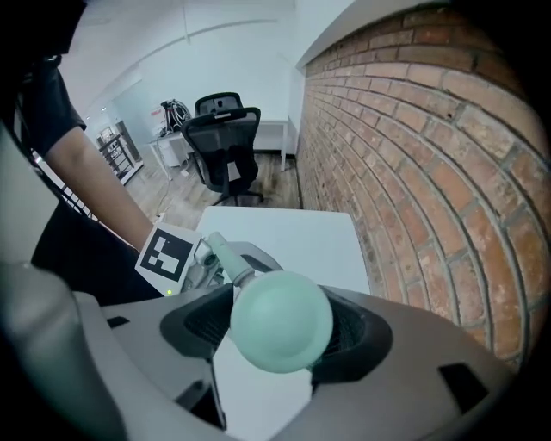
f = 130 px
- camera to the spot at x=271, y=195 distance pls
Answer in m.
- It's about 1.593 meters away.
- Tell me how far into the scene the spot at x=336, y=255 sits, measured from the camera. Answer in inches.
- Approximately 15.4 inches.
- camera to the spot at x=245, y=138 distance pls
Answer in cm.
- Approximately 83.8 centimeters.
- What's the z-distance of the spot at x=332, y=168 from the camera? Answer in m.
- Roughly 0.657 meters.
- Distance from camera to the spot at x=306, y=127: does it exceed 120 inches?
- No.
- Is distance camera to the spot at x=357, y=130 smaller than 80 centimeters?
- Yes.
